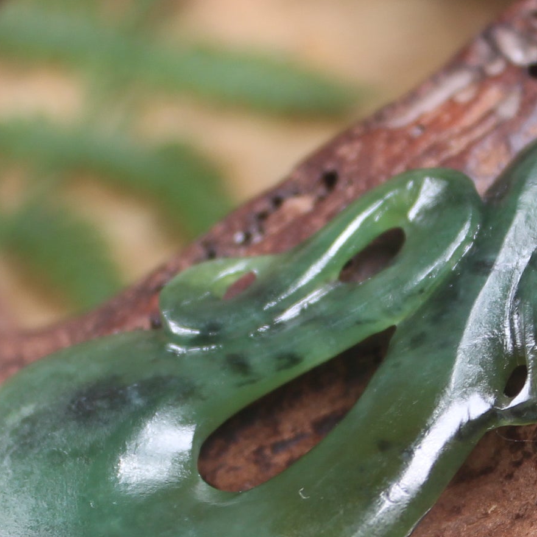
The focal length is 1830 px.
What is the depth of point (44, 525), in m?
0.103
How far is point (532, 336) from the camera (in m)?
0.101
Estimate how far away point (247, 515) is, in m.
0.102
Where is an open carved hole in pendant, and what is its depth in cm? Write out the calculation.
Location: (288, 420)
Edge pixels: (206, 481), (393, 331)
Size in the image = √((393 - 206)² + (481 - 331)²) = 240 px
Physical size ≈ 1.4 cm
Depth = focal length · physical size / size in the image = 1830 · 1.4 / 240 = 10.7 cm
